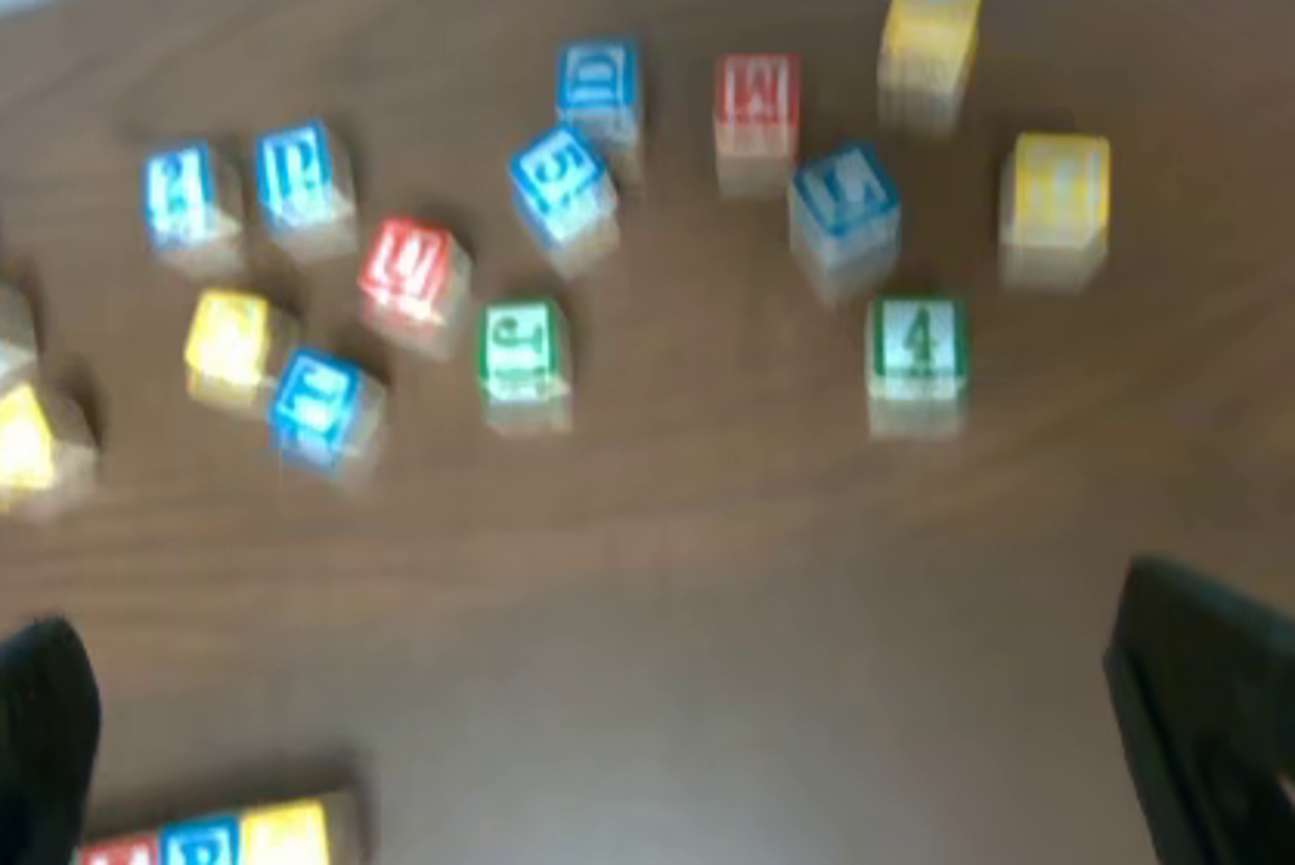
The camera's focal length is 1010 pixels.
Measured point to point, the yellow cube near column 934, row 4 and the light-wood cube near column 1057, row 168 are eight centimetres apart.
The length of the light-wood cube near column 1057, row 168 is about six centimetres.
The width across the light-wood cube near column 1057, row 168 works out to three centimetres.
